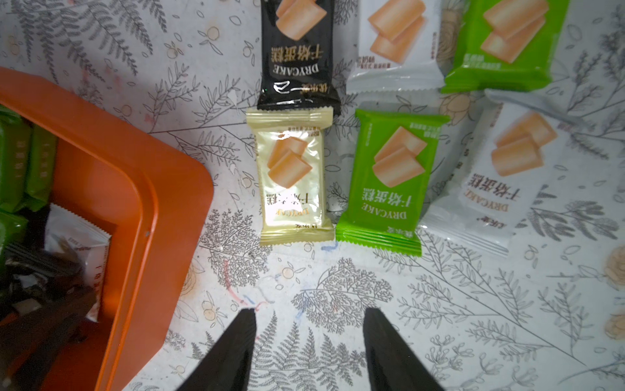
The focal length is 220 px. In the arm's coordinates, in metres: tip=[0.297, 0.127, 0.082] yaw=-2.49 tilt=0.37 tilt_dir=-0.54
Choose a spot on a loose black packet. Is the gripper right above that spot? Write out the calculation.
Loose black packet: at (297, 57)
Where the gripper would land: (324, 256)
Gap right in the image ≈ -0.015 m
Gap up in the image ≈ 0.121 m
Image right, in the arm's axes = (cos(yaw), sin(yaw)) = (cos(-2.49), sin(-2.49)) = (-0.795, -0.606)
Image up, in the arm's axes = (-sin(yaw), cos(yaw)) = (0.606, -0.795)
Move = gap right × image right + gap up × image up = -0.015 × (-0.795, -0.606) + 0.121 × (0.606, -0.795) = (0.085, -0.087) m
Target = tip + move = (0.297, 0.127) + (0.085, -0.087) = (0.382, 0.040) m
Distance to move = √(0.085² + (-0.087)²) = 0.122 m
Lined up (within 0.02 m)? 0.122 ≥ 0.02, so no
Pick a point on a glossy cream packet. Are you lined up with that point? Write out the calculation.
Glossy cream packet: at (292, 175)
Where the gripper would land: (324, 256)
Gap right in the image ≈ -0.019 m
Gap up in the image ≈ 0.056 m
Image right, in the arm's axes = (cos(yaw), sin(yaw)) = (cos(-2.49), sin(-2.49)) = (-0.795, -0.606)
Image up, in the arm's axes = (-sin(yaw), cos(yaw)) = (0.606, -0.795)
Move = gap right × image right + gap up × image up = -0.019 × (-0.795, -0.606) + 0.056 × (0.606, -0.795) = (0.049, -0.033) m
Target = tip + move = (0.297, 0.127) + (0.049, -0.033) = (0.346, 0.094) m
Distance to move = √(0.049² + (-0.033)²) = 0.059 m
Lined up (within 0.02 m)? 0.059 ≥ 0.02, so no
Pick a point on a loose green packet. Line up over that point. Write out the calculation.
Loose green packet: at (389, 179)
Where the gripper would land: (324, 256)
Gap right in the image ≈ 0.040 m
Gap up in the image ≈ 0.055 m
Image right, in the arm's axes = (cos(yaw), sin(yaw)) = (cos(-2.49), sin(-2.49)) = (-0.795, -0.606)
Image up, in the arm's axes = (-sin(yaw), cos(yaw)) = (0.606, -0.795)
Move = gap right × image right + gap up × image up = 0.040 × (-0.795, -0.606) + 0.055 × (0.606, -0.795) = (0.002, -0.068) m
Target = tip + move = (0.297, 0.127) + (0.002, -0.068) = (0.299, 0.059) m
Distance to move = √(0.002² + (-0.068)²) = 0.068 m
Lined up to begin with (within 0.02 m)? 0.068 ≥ 0.02, so no
